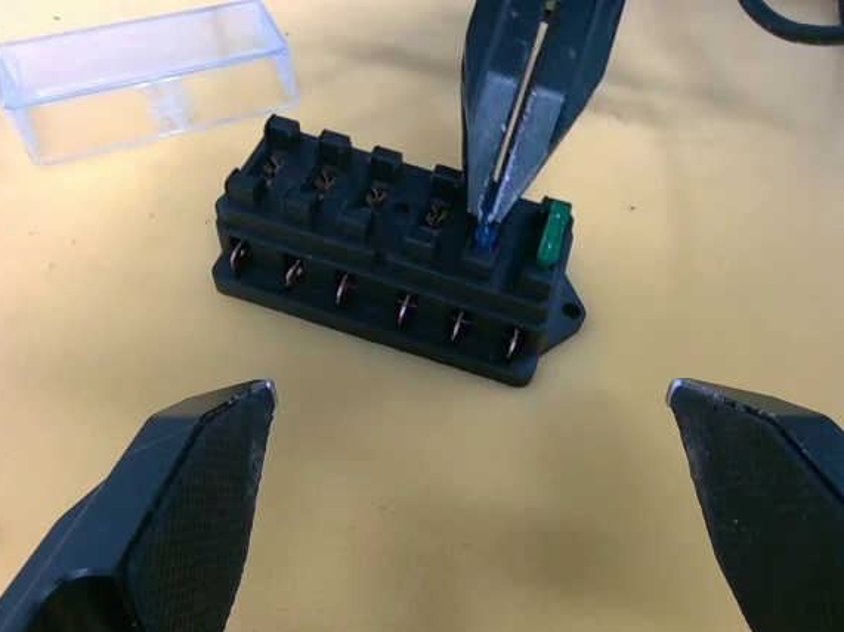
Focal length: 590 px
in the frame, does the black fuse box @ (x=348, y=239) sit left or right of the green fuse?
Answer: left
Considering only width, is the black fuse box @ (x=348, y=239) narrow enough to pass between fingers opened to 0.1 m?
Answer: yep
